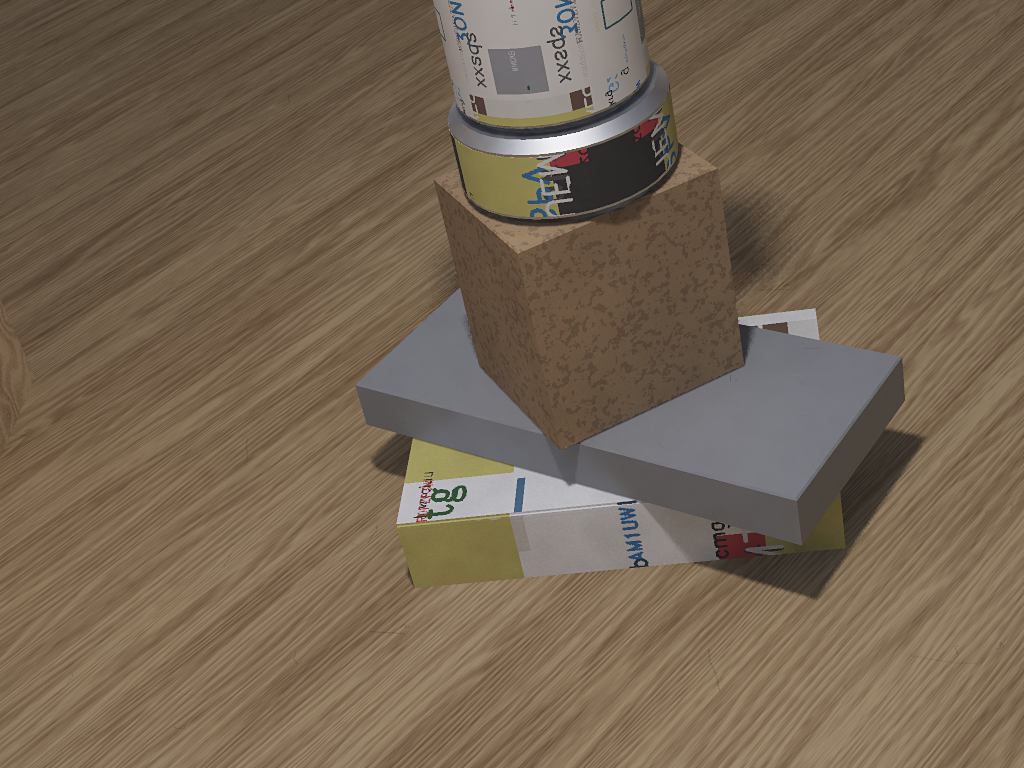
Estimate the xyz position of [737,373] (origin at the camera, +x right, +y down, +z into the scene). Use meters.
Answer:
(0.092, -0.004, 0.678)

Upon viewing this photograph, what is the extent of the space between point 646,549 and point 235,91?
60.1 cm

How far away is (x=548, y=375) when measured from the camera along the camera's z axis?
2.092ft

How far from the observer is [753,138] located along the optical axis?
958mm

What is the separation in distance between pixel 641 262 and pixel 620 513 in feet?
0.340

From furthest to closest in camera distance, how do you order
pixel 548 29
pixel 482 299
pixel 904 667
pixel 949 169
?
pixel 949 169
pixel 482 299
pixel 904 667
pixel 548 29

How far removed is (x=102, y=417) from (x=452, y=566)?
0.826ft

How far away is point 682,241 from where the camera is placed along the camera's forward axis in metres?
0.637

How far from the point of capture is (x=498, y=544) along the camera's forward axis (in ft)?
2.232

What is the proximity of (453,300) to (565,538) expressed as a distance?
0.472 feet

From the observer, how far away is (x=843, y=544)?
667 millimetres

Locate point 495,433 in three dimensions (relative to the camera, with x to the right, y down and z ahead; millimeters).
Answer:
(-7, 21, 689)

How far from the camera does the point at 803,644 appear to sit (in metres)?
0.630

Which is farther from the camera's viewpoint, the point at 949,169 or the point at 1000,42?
the point at 1000,42

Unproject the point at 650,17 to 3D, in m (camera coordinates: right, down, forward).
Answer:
(0.094, -0.248, 1.122)

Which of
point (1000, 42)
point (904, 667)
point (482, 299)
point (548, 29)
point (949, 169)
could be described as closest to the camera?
point (548, 29)

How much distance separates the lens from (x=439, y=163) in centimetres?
100.7

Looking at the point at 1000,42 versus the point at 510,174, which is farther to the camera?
the point at 1000,42

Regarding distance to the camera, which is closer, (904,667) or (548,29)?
(548,29)

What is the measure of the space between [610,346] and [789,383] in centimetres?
7.7

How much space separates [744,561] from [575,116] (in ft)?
0.653

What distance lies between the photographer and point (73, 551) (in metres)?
0.763

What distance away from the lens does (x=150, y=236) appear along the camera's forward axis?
1.001 meters
